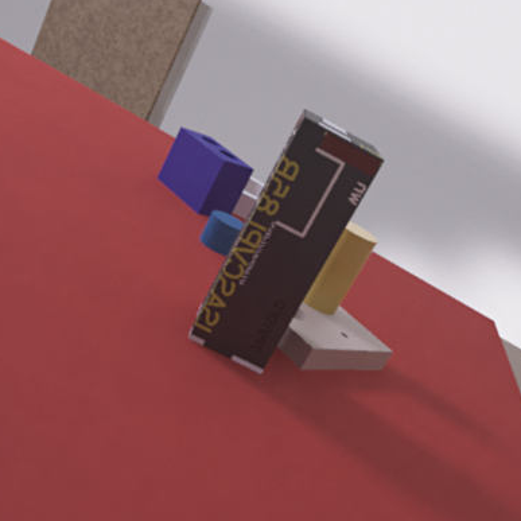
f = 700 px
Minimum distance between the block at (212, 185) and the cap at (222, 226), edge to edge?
About 5.6 cm
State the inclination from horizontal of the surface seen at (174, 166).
About 90°
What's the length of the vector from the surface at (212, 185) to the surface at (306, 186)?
About 28.4 cm
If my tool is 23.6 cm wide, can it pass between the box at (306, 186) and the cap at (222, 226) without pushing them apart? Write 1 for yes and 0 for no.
0
